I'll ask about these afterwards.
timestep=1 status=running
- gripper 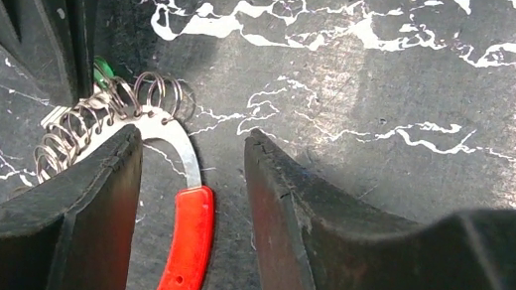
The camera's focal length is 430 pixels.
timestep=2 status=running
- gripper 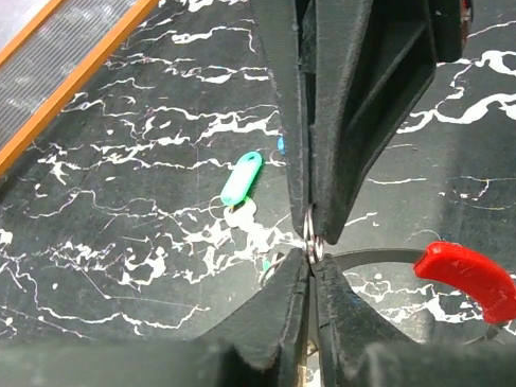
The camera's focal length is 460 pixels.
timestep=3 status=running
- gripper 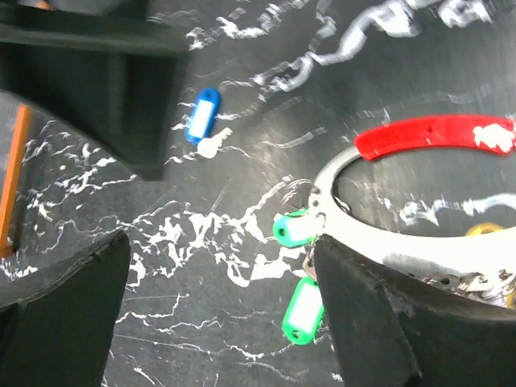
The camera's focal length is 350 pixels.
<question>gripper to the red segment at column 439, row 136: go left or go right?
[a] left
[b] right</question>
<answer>b</answer>
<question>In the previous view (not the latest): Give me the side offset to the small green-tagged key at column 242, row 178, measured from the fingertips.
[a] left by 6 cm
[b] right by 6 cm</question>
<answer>a</answer>
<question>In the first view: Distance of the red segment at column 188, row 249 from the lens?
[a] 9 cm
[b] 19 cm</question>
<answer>b</answer>
